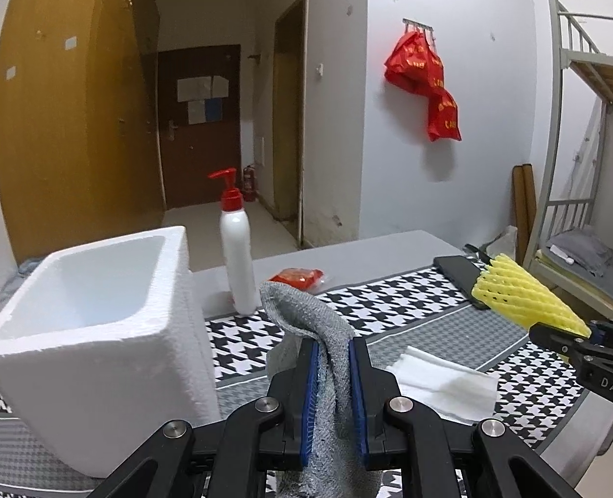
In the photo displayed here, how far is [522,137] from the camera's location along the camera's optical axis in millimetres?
1746

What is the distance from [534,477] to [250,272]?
15.09 inches

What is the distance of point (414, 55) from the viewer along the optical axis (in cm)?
115.6

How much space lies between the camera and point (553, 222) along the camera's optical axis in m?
1.20

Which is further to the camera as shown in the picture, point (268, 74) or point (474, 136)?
point (268, 74)

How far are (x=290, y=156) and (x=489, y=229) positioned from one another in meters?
1.89

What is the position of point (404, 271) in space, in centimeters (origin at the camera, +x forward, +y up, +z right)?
(52.4, -3.9, 17.7)

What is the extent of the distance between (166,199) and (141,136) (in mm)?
1375

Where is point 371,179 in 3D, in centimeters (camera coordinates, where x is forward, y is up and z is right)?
(145.6, 34.9, 32.0)

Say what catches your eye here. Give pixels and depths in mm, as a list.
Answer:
- grey sock (325,418): 87 mm
- folded white tissue (442,383): 273 mm
- white foam box (100,334): 134 mm

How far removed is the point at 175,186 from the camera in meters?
3.54

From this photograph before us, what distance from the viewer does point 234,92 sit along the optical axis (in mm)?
3345

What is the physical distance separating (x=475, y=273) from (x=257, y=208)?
10.398ft

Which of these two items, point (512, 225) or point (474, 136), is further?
point (512, 225)

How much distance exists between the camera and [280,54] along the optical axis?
2368 mm

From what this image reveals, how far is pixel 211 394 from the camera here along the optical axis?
0.773 feet

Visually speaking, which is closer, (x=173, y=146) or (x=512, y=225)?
(x=512, y=225)

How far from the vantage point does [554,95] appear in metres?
0.87
